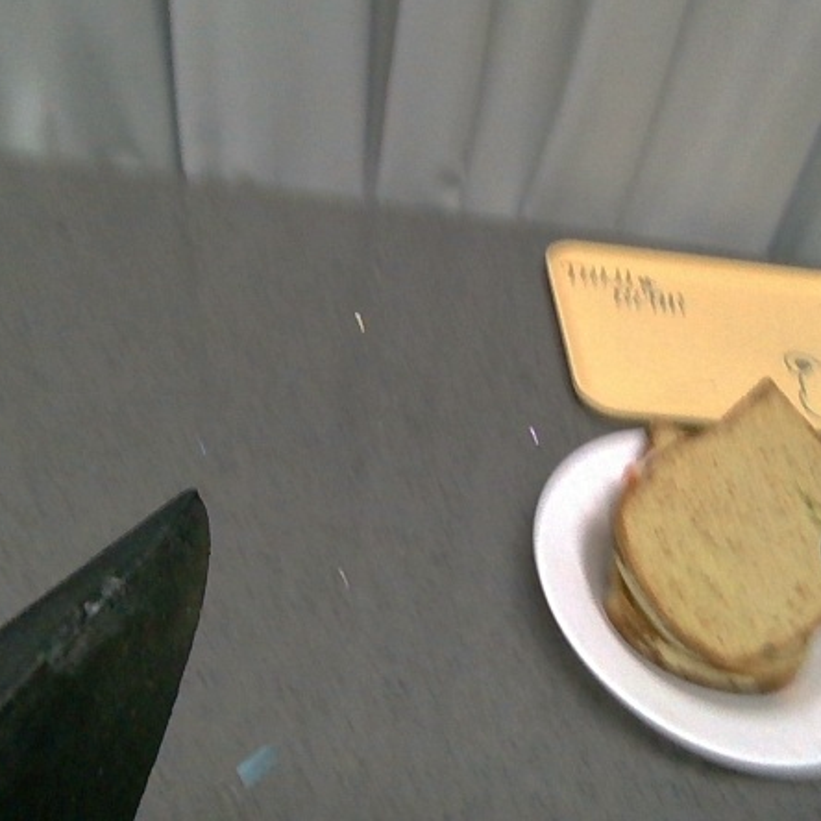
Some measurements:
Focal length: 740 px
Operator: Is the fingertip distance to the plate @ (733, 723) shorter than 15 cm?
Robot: No.
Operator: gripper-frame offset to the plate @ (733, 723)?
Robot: Right by 12.4 cm, down by 23.0 cm, forward by 13.5 cm.
